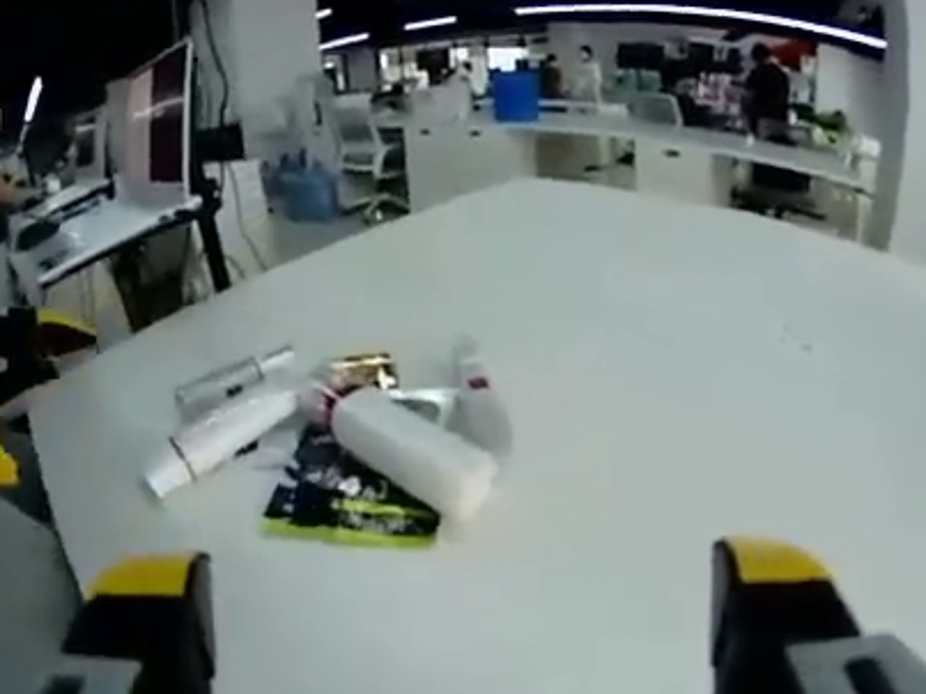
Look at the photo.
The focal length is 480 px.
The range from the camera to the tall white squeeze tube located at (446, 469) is 28 cm.
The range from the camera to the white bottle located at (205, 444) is 31 cm.
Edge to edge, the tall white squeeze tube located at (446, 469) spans 4 cm.
